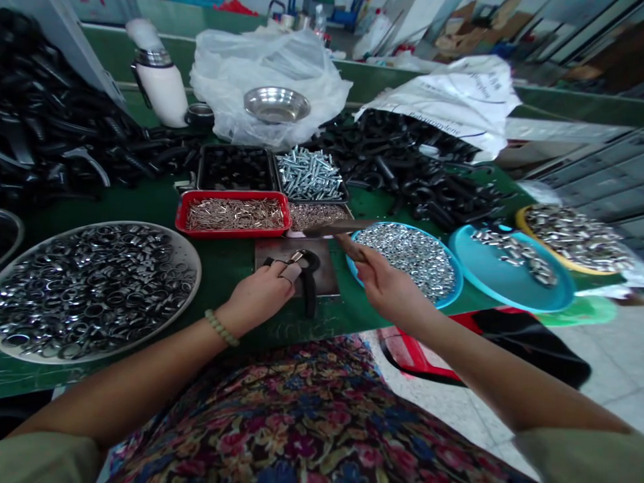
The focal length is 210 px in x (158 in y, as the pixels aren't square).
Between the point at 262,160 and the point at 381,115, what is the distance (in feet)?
1.72

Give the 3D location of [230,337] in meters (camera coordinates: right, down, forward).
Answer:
(-0.111, 0.156, 0.241)

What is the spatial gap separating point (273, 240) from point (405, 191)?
16.11 inches

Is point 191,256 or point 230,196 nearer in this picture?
point 191,256

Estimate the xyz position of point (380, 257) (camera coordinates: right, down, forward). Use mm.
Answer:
(69, 25, 269)

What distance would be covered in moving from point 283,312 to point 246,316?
0.11 meters

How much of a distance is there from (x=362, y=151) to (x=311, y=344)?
2.166 ft

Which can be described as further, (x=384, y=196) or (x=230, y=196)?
(x=384, y=196)

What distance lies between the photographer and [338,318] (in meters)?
0.38

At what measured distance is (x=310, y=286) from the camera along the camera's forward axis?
0.36 m

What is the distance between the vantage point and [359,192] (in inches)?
23.04

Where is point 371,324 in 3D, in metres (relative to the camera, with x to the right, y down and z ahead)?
(0.083, 0.191, 0.388)

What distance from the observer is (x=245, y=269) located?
366 mm

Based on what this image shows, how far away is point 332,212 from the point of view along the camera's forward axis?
19.09 inches

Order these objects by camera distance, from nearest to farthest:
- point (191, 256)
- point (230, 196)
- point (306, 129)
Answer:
point (191, 256), point (230, 196), point (306, 129)

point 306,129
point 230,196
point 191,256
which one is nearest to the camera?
point 191,256

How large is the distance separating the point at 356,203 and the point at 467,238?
30.1 cm

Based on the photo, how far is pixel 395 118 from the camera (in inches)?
30.04

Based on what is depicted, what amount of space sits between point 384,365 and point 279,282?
47.32 inches

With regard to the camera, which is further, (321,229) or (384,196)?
(384,196)

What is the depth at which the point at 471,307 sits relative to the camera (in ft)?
1.72

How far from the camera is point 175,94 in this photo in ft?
1.44

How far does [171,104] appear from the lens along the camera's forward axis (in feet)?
1.48
